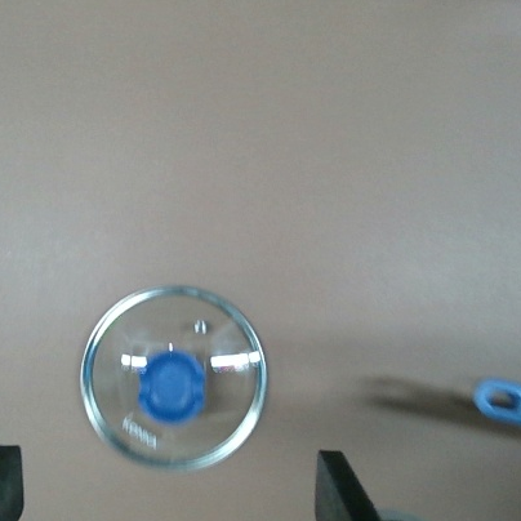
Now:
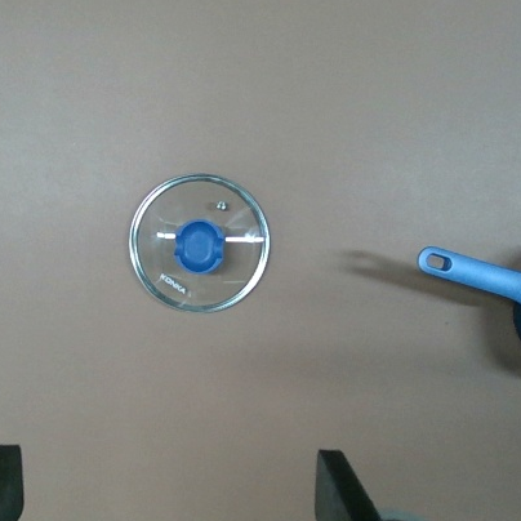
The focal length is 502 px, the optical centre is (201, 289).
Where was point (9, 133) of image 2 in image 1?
out of view
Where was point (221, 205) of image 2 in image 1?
[200, 326]
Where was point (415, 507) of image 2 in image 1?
out of view
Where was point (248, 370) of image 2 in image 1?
out of view
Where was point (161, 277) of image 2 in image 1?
[125, 424]
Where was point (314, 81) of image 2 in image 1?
[311, 166]
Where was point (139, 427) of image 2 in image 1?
out of view
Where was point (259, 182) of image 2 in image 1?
[249, 293]
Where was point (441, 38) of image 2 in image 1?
[463, 110]
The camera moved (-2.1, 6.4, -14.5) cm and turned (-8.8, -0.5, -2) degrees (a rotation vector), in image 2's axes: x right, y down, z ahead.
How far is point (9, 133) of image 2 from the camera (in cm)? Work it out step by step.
Match in image 1: out of view, so can't triangulate
Depth by eye ≈ 60.7 cm
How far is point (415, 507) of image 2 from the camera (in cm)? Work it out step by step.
Match in image 1: out of view, so can't triangulate
Depth by eye ≈ 67.6 cm
